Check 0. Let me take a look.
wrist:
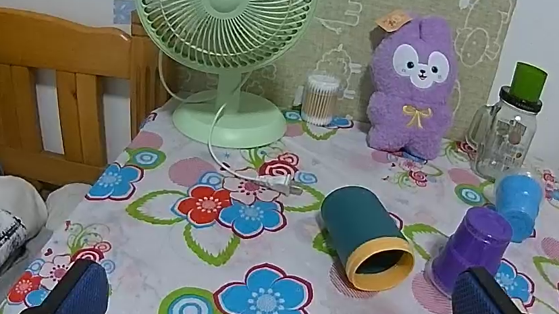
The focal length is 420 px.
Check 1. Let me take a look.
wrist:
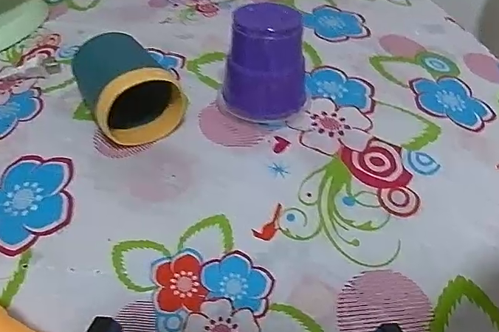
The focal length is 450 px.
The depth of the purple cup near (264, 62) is 31.4 centimeters.
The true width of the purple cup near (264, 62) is 6.0 centimeters.
